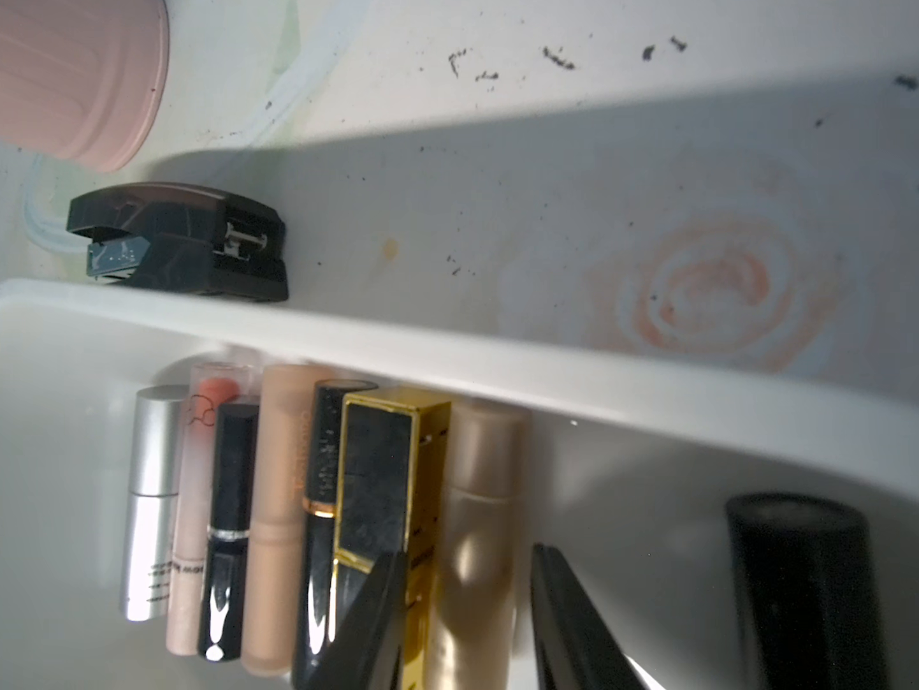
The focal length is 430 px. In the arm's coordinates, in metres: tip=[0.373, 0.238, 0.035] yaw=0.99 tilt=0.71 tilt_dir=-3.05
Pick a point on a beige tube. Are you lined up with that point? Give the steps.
Beige tube: pixel (486, 454)
Spot straight below the gripper: (458, 564)
Offset right in the image ~ 0.008 m
Offset up in the image ~ 0.023 m
Image right, in the arm's axes = (cos(yaw), sin(yaw)) = (cos(0.99), sin(0.99)) = (0.549, 0.836)
Image up, in the arm's axes = (-sin(yaw), cos(yaw)) = (-0.836, 0.549)
Move = offset right * image right + offset up * image up = 0.008 * (0.549, 0.836) + 0.023 * (-0.836, 0.549) = (-0.015, 0.019) m
Goal = tip + move = (0.373, 0.238) + (-0.015, 0.019) = (0.358, 0.257) m
Length of the move = sqrt((-0.015)**2 + 0.019**2) = 0.024 m
Lined up (within 0.02 m)? 0.024 >= 0.02, so no
